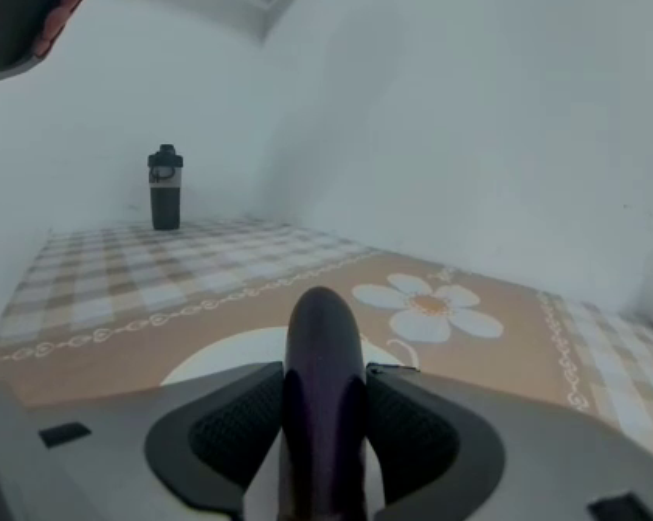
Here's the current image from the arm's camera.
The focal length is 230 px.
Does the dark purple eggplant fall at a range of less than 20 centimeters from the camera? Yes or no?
yes
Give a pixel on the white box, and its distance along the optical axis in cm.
not in view
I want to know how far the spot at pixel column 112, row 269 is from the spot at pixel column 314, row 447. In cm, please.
around 36.7 centimeters
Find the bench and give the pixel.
not in view
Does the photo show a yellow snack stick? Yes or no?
no
